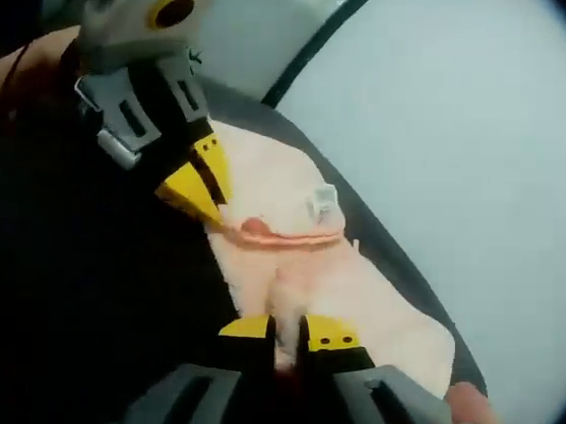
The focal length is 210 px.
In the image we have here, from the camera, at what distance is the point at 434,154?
0.392 m

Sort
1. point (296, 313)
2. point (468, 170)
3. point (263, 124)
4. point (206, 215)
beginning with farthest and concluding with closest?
point (263, 124) → point (468, 170) → point (206, 215) → point (296, 313)

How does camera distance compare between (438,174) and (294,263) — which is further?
(438,174)

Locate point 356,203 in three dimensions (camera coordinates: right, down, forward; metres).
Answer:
(0.162, -0.020, 0.459)

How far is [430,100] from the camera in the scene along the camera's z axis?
15.49 inches

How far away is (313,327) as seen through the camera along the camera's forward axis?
91mm

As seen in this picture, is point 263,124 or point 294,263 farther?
point 263,124

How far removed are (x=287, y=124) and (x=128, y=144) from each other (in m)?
0.645

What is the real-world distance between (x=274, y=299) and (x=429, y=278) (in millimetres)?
427

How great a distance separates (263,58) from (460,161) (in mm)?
778

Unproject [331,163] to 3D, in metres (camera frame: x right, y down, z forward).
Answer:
(0.144, -0.144, 0.617)

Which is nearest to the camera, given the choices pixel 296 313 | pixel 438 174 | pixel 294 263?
pixel 296 313

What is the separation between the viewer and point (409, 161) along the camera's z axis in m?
0.442

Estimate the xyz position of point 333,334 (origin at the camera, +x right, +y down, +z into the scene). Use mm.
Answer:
(22, 55, 83)

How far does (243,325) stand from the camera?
0.090 meters

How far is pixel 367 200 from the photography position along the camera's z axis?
52.1 centimetres

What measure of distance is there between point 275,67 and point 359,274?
880 mm

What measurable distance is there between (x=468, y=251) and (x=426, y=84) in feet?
1.405

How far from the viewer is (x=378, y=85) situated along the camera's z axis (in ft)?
1.664

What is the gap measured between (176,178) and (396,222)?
1.560 feet

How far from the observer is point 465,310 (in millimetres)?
292

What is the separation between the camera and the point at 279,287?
0.121m
